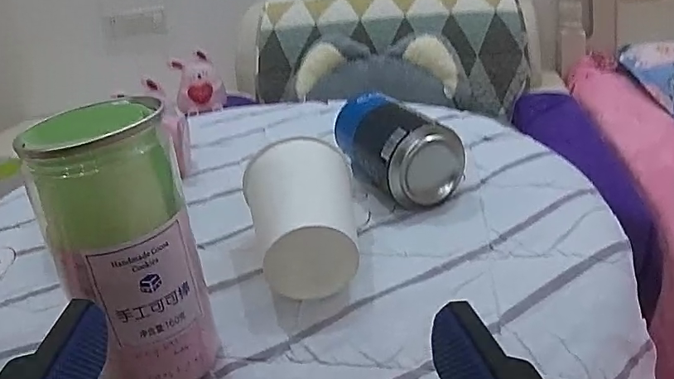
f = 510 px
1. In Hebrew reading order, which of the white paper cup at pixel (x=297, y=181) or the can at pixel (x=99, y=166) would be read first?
the white paper cup
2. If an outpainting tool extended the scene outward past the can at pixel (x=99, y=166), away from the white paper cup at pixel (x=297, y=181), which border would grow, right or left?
left
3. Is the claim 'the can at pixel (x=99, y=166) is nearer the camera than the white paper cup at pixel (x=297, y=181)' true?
yes
